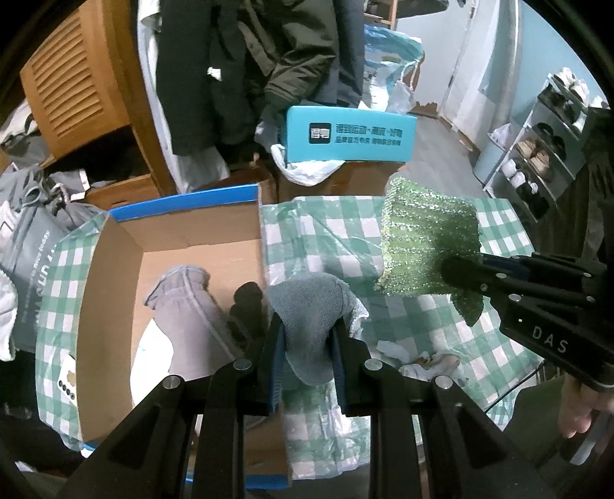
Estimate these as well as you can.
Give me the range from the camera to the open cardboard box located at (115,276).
Around 0.247 m.
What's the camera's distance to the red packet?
I can't see the red packet here.
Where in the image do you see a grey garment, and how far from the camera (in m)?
(188,307), 0.242 m
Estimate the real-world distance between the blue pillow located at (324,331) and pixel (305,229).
No blue pillow in view, so I can't say.
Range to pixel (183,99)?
Around 0.382 m.
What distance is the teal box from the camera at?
Around 0.492 m.
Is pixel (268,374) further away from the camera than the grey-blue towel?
No.
